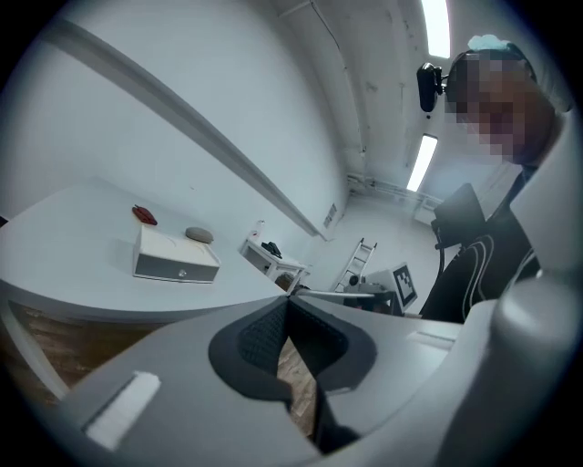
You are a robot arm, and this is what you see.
box in frame ... yes
